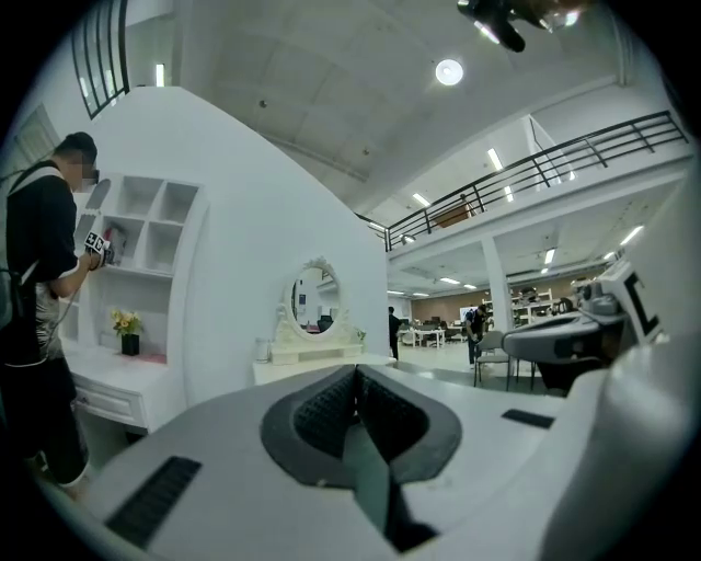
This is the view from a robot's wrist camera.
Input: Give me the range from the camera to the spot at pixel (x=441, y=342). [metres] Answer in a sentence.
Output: The spot at pixel (x=441, y=342) has a depth from the camera of 5.594 metres.
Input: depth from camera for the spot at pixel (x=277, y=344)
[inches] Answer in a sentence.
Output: The spot at pixel (x=277, y=344) appears at a camera distance of 43.4 inches.
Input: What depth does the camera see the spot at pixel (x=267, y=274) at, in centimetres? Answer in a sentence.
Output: The spot at pixel (x=267, y=274) appears at a camera distance of 120.1 centimetres.
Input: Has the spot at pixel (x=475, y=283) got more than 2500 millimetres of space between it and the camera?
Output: Yes.
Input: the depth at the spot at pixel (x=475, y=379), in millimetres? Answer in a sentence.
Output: The estimated depth of the spot at pixel (x=475, y=379) from the camera is 1771 millimetres.
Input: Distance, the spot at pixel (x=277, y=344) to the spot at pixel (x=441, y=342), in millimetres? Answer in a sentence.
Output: The spot at pixel (x=277, y=344) and the spot at pixel (x=441, y=342) are 6294 millimetres apart.
